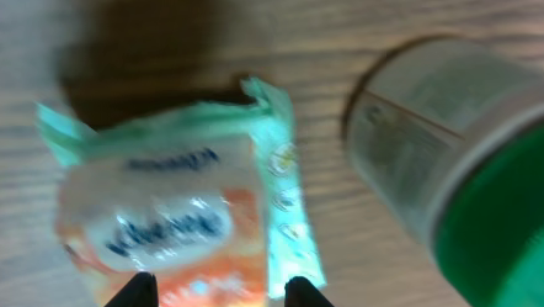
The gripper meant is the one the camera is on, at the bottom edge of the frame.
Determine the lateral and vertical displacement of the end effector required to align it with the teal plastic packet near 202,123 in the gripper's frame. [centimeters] 0.7 left and 2.6 up
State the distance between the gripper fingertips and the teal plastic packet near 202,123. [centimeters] 5.2
